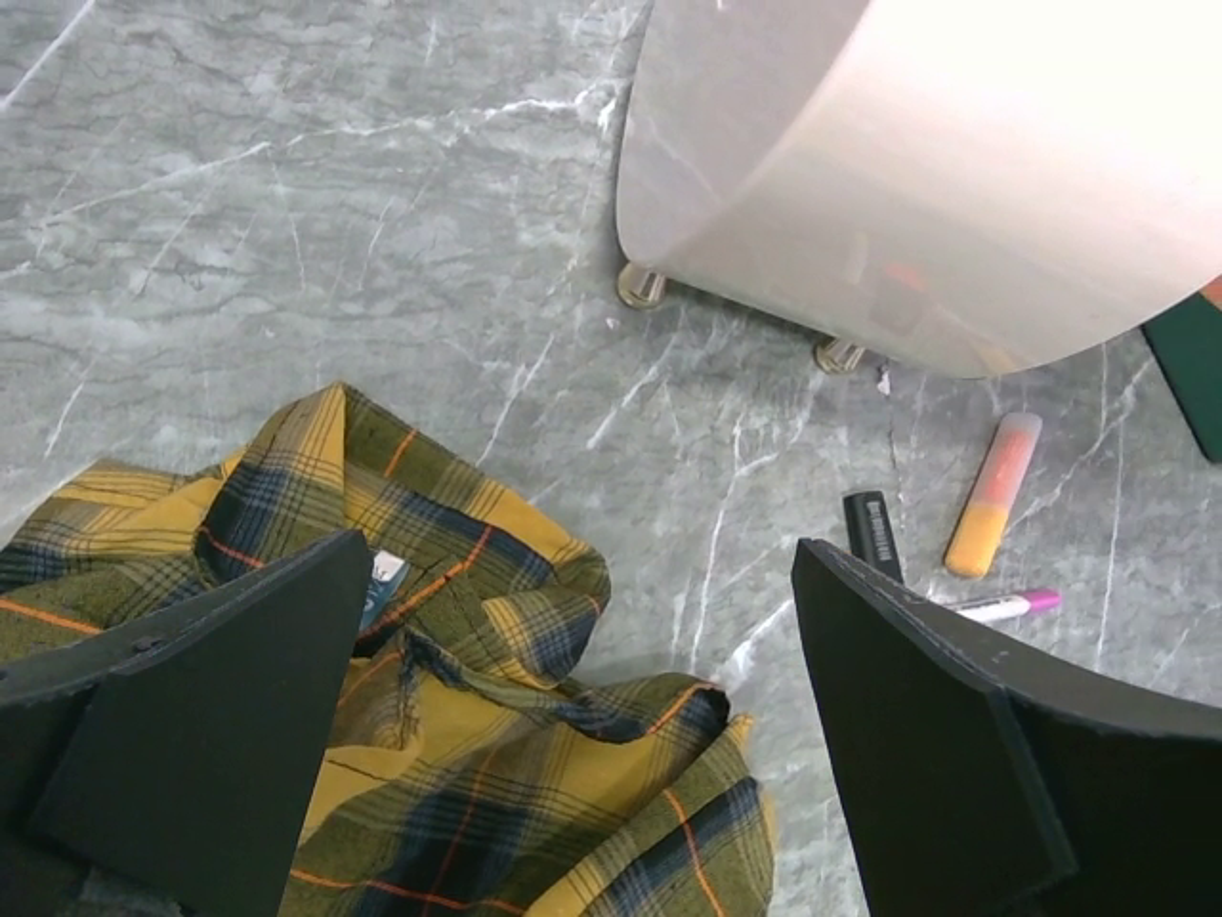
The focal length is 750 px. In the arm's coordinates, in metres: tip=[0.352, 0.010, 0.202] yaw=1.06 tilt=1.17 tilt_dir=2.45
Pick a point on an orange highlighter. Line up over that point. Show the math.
Orange highlighter: at (986, 514)
Going straight down, the gripper lands at: (460, 591)
Error right in the image ≈ 0.317 m
Error up in the image ≈ 0.062 m
Image right, in the arm's axes = (cos(yaw), sin(yaw)) = (cos(1.06), sin(1.06)) = (0.489, 0.872)
Image up, in the arm's axes = (-sin(yaw), cos(yaw)) = (-0.872, 0.489)
Move = error right * image right + error up * image up = 0.317 * (0.489, 0.872) + 0.062 * (-0.872, 0.489) = (0.101, 0.307) m
Target = tip + move = (0.352, 0.010) + (0.101, 0.307) = (0.453, 0.317) m
Distance to move = sqrt(0.101^2 + 0.307^2) = 0.323 m
Already lined up (within 0.02 m)? 0.323 >= 0.02, so no
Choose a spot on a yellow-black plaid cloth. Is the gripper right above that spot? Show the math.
Yellow-black plaid cloth: at (489, 784)
Going straight down, the gripper lands at: (460, 591)
Error right in the image ≈ 0.029 m
Error up in the image ≈ -0.071 m
Image right, in the arm's axes = (cos(yaw), sin(yaw)) = (cos(1.06), sin(1.06)) = (0.489, 0.872)
Image up, in the arm's axes = (-sin(yaw), cos(yaw)) = (-0.872, 0.489)
Move = error right * image right + error up * image up = 0.029 * (0.489, 0.872) + (-0.071) * (-0.872, 0.489) = (0.076, -0.009) m
Target = tip + move = (0.352, 0.010) + (0.076, -0.009) = (0.428, 0.001) m
Distance to move = sqrt(0.076^2 + (-0.009)^2) = 0.077 m
Lined up (within 0.02 m)? 0.077 >= 0.02, so no
